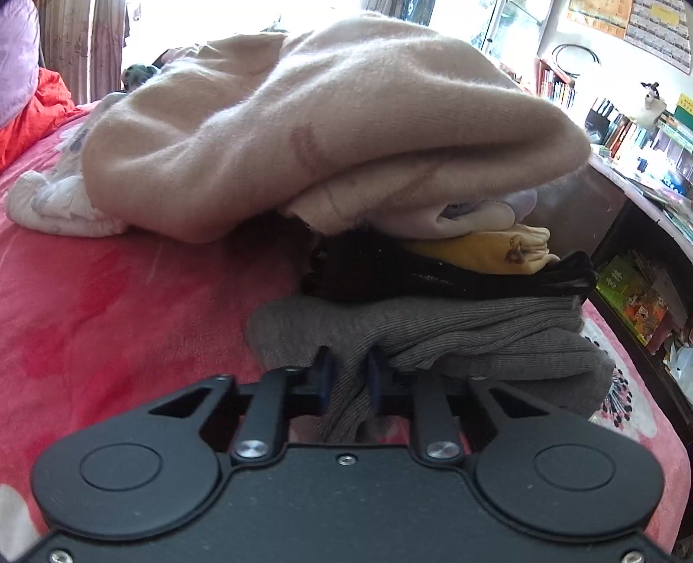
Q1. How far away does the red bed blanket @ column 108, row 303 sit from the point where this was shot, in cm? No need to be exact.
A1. 19 cm.

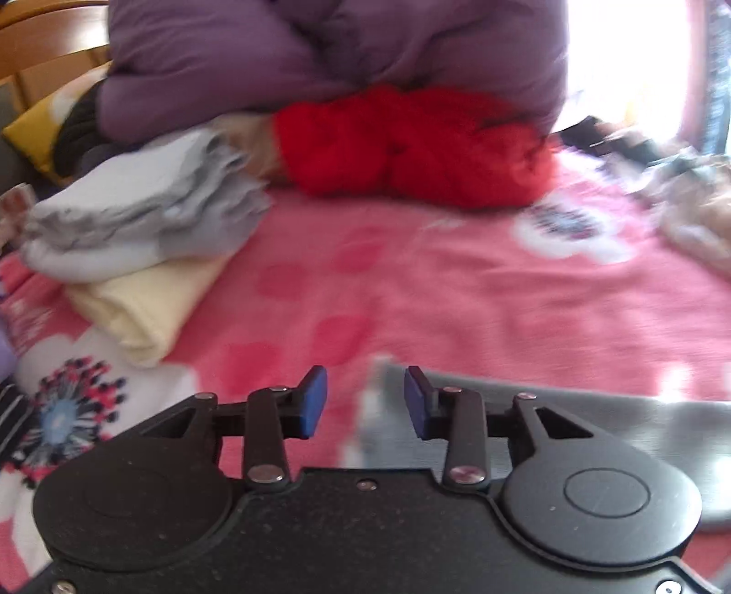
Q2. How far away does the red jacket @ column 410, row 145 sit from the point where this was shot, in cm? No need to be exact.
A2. 37 cm.

